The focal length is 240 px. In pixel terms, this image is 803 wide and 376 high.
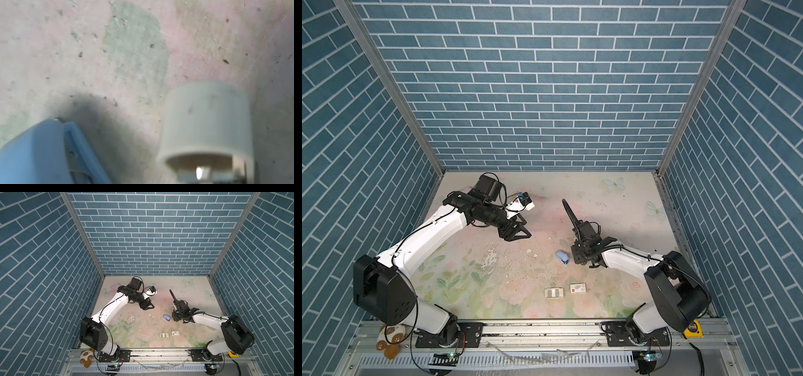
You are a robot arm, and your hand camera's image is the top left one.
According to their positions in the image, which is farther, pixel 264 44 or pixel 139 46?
pixel 139 46

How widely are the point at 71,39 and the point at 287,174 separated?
4.92 inches

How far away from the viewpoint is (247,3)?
4.14 inches

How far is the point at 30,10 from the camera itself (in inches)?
5.83

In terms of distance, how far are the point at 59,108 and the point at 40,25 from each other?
0.137 ft

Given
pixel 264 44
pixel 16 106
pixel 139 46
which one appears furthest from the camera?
pixel 16 106

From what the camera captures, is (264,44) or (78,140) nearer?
(264,44)

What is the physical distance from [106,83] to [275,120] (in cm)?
8.7

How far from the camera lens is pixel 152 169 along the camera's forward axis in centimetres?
12.7

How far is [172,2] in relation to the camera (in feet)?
0.392

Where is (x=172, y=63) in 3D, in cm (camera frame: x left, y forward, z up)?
(-1.3, 12.0, 1.3)

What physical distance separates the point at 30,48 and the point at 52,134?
51mm

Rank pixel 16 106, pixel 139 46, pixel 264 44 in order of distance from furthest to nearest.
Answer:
pixel 16 106 → pixel 139 46 → pixel 264 44

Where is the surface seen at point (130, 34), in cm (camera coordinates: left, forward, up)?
(0.7, 12.8, 2.7)

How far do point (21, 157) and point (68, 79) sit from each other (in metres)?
0.041

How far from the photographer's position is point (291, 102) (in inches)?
3.90

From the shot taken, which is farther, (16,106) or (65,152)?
(16,106)

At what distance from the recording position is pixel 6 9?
0.153 meters

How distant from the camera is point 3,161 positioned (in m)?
0.117

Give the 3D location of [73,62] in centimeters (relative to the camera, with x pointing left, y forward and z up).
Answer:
(3.4, 14.0, 1.4)

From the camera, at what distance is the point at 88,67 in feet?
0.450

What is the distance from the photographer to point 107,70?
0.133 meters
